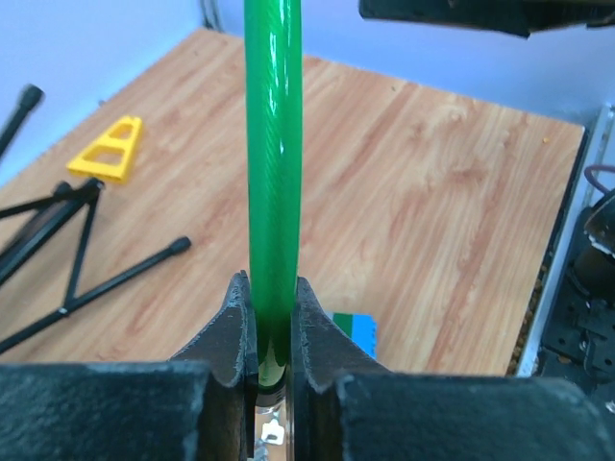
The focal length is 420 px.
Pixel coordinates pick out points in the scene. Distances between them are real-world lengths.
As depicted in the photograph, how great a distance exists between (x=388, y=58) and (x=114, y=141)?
482 millimetres

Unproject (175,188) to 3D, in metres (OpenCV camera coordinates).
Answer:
(-0.186, -0.058, 0.573)

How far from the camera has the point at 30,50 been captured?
1.902 ft

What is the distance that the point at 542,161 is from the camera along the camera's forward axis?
22.53 inches

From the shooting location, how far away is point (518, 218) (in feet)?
1.702

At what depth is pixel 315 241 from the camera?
51.1 centimetres

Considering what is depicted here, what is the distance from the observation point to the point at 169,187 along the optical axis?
0.575 meters

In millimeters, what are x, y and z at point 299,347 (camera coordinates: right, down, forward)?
(-2, 24, 84)

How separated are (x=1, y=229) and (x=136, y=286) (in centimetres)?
24.1

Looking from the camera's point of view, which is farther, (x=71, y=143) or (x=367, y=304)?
(x=71, y=143)

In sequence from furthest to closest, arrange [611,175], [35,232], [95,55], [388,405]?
[95,55] → [611,175] → [35,232] → [388,405]

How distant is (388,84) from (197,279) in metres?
0.441

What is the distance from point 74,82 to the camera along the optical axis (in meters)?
0.657

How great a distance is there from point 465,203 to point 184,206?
36.6 centimetres

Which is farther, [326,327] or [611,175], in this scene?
[611,175]

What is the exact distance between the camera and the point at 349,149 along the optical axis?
1.972ft

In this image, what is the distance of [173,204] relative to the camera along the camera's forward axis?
55.7 centimetres
